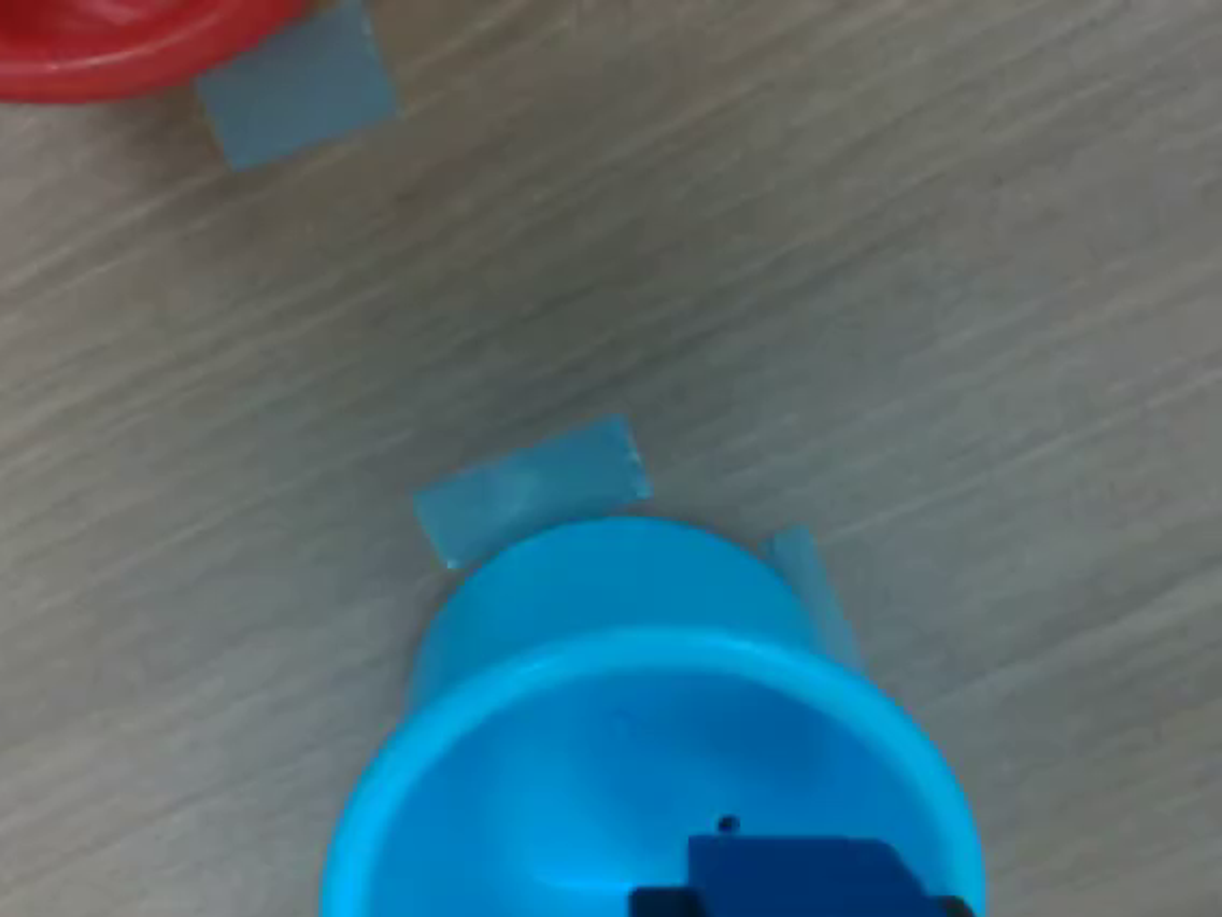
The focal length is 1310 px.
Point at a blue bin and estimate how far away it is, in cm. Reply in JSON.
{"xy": [627, 687], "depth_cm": 26.3}
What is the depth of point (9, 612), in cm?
26.0
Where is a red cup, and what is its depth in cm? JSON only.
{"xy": [48, 52], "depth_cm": 15.6}
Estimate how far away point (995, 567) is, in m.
0.259
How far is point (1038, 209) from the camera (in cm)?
23.6
